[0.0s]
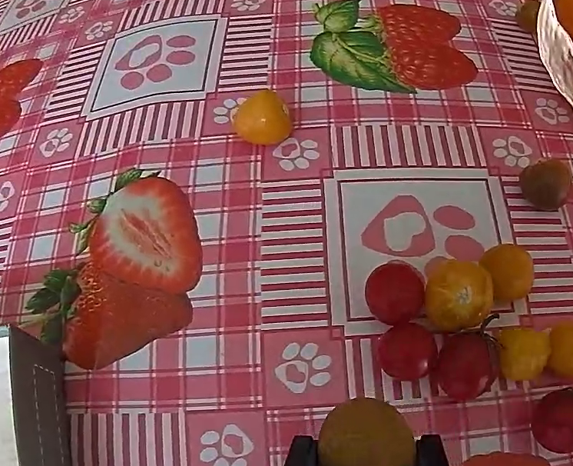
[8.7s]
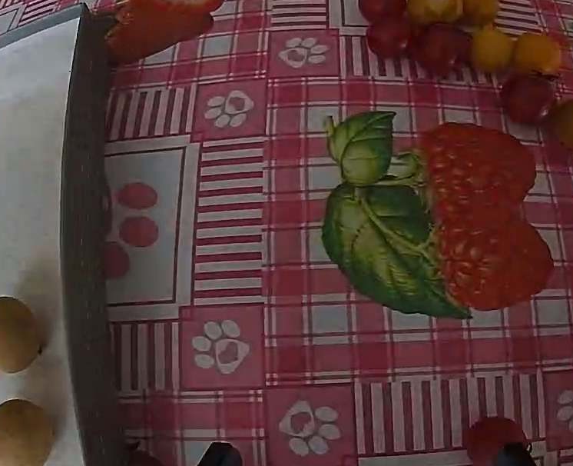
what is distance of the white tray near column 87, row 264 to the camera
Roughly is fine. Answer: ~15 cm
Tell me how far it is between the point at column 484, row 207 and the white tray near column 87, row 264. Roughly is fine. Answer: ~14 cm
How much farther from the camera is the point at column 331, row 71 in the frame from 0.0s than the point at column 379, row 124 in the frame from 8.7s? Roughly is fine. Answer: 5 cm
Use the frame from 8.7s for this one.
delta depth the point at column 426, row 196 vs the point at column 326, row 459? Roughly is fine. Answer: ~3 cm
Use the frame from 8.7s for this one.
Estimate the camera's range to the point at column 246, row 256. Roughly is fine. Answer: ~17 cm
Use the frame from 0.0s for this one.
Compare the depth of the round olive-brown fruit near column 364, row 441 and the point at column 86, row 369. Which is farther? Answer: the point at column 86, row 369
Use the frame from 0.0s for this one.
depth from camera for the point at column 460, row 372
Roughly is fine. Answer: ~14 cm
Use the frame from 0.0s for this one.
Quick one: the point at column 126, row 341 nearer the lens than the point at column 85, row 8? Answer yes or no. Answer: yes
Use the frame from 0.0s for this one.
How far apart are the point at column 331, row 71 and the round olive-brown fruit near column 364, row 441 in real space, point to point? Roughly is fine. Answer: ~18 cm
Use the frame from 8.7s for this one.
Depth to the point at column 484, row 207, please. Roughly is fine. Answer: ~17 cm
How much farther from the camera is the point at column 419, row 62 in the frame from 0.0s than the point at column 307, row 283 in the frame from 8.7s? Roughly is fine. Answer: 7 cm
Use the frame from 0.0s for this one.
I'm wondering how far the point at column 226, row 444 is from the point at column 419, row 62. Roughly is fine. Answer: ~20 cm
